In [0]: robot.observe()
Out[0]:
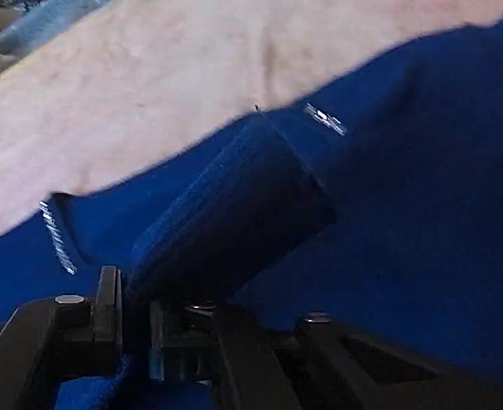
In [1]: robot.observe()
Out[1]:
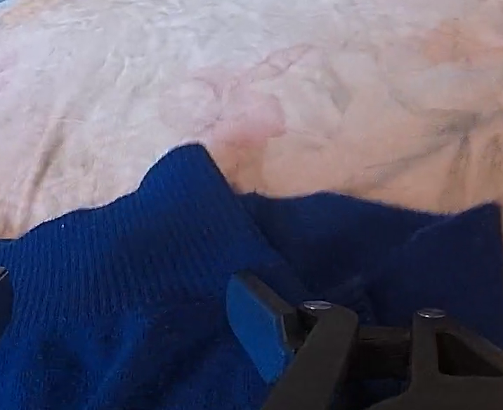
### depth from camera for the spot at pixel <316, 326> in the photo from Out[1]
From where the picture was taken, the spot at pixel <316, 326> in the photo from Out[1] is about 9.2 cm away.

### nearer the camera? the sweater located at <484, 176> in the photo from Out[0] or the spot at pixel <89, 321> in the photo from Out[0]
Of the sweater located at <484, 176> in the photo from Out[0] and the spot at pixel <89, 321> in the photo from Out[0], the one in front from the camera's view is the spot at pixel <89, 321> in the photo from Out[0].

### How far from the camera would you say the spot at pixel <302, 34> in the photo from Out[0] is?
The distance between the lens and the spot at pixel <302, 34> in the photo from Out[0] is 33.4 cm.

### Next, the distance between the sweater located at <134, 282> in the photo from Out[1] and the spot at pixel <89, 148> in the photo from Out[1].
The spot at pixel <89, 148> in the photo from Out[1] lies at a distance from the sweater located at <134, 282> in the photo from Out[1] of about 12.0 cm.

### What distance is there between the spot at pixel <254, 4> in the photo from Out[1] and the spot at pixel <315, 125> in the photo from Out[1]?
The spot at pixel <315, 125> in the photo from Out[1] lies at a distance from the spot at pixel <254, 4> in the photo from Out[1] of about 13.5 cm.

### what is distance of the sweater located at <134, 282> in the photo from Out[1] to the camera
The sweater located at <134, 282> in the photo from Out[1] lies at roughly 17.3 cm from the camera.

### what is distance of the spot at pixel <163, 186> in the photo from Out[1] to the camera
The spot at pixel <163, 186> in the photo from Out[1] has a depth from the camera of 20.1 cm.

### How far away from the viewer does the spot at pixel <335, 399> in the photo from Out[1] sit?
Relative to the camera, the spot at pixel <335, 399> in the photo from Out[1] sits at a depth of 7.2 cm.

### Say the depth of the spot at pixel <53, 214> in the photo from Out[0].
The spot at pixel <53, 214> in the photo from Out[0] is at a depth of 32.7 cm.

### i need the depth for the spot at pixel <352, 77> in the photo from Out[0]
The camera sees the spot at pixel <352, 77> in the photo from Out[0] at a depth of 27.0 cm.

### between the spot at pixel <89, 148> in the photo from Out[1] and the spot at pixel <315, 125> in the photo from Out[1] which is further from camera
Of the spot at pixel <89, 148> in the photo from Out[1] and the spot at pixel <315, 125> in the photo from Out[1], the one farther from the camera is the spot at pixel <89, 148> in the photo from Out[1].

